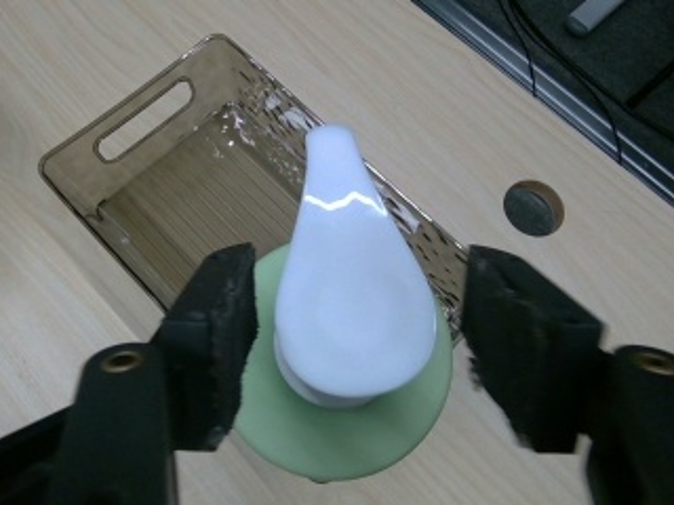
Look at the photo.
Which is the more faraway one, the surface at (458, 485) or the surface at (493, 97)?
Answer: surface at (493, 97)
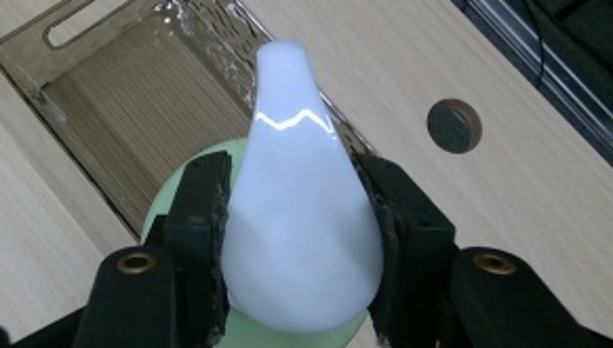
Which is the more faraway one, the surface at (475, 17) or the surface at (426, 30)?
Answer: surface at (475, 17)
